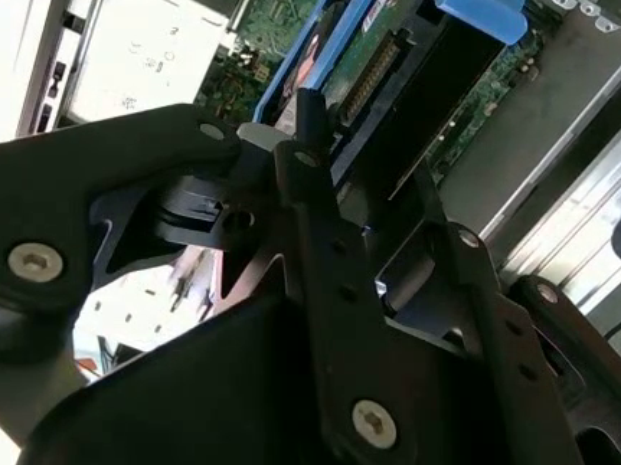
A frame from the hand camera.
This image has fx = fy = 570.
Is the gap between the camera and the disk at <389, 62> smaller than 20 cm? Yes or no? yes
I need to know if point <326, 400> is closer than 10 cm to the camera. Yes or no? yes
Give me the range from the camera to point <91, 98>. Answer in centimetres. Approximately 38.4 cm.
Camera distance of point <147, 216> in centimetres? Around 10.4 cm.
